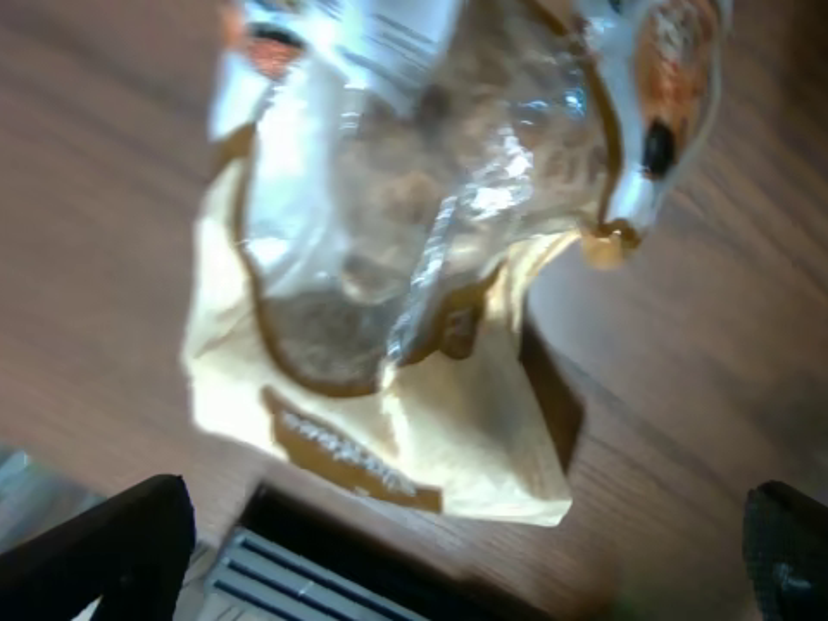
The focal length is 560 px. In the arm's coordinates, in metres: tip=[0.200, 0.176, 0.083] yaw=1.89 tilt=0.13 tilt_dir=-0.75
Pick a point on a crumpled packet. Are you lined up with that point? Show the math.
Crumpled packet: pixel (414, 311)
Spot straight below the gripper: (498, 294)
Gap right in the picture ~ -0.020 m
Gap up in the picture ~ 0.006 m (as if seen from straight overhead; perspective puts the point's pixel below the landing spot)
Picture right, in the arm's axes = (cos(yaw), sin(yaw)) = (cos(1.89), sin(1.89)) = (-0.314, 0.949)
Picture up, in the arm's axes = (-sin(yaw), cos(yaw)) = (-0.949, -0.314)
Move = gap right * picture right + gap up * picture up = -0.020 * (-0.314, 0.949) + 0.006 * (-0.949, -0.314) = (0.001, -0.021) m
New position = tip + move = (0.200, 0.176) + (0.001, -0.021) = (0.201, 0.155) m
Length of the move = sqrt(0.001**2 + (-0.021)**2) = 0.021 m
Lined up (within 0.02 m)? 0.021 >= 0.02, so no
